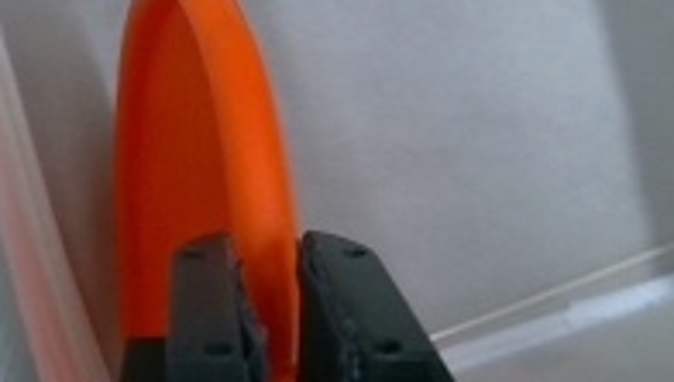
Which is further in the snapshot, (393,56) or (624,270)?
(624,270)

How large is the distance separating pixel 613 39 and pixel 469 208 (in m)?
0.082

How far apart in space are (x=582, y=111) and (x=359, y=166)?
0.088 m

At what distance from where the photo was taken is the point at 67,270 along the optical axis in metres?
0.243

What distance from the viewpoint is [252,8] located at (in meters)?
0.260

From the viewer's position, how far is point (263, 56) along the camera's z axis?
0.858 feet

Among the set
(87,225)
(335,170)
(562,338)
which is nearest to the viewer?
(87,225)

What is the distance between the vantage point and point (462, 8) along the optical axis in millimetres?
283

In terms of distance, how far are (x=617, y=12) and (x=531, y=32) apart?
3.4cm

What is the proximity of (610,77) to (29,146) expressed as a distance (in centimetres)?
21.2

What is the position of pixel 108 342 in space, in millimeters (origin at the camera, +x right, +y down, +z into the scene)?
(-80, 53, 249)

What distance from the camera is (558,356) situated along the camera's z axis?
11.25 inches

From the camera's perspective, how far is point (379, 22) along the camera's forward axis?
0.897 ft

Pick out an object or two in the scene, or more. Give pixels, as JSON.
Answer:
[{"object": "orange disc", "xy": [201, 153]}]

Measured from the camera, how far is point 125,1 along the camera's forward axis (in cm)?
24.6

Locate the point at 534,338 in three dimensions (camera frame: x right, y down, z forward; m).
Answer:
(0.072, 0.056, 0.294)

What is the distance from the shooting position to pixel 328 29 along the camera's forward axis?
26.8 centimetres

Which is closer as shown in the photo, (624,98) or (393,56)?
(393,56)
